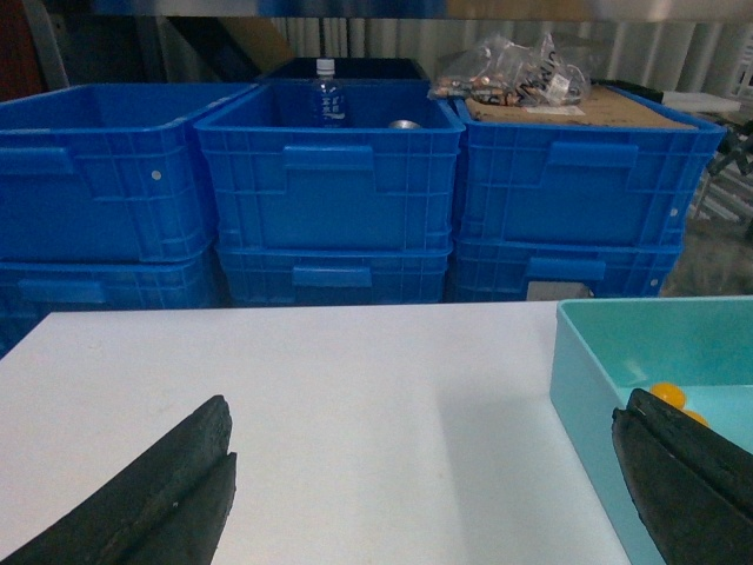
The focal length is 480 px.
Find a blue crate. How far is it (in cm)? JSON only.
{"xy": [365, 187], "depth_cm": 57.0}
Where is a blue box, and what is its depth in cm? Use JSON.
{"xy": [573, 185], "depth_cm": 60.4}
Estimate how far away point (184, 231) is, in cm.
55.8
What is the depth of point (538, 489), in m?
0.37
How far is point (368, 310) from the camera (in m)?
0.59
